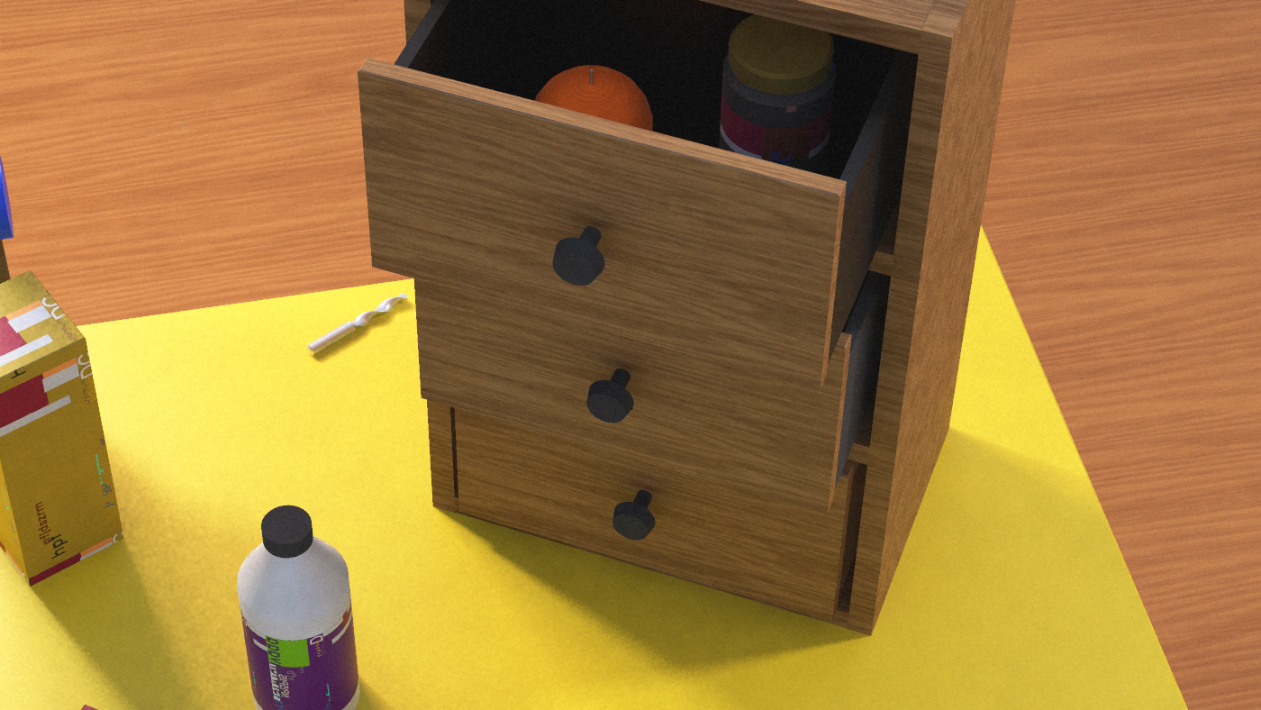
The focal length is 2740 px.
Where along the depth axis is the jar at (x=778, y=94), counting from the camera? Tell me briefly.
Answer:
About 1.50 m from the camera.
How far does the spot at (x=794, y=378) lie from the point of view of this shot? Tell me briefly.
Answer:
About 1.47 m.
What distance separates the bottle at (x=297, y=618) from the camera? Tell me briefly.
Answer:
Roughly 1.64 m.
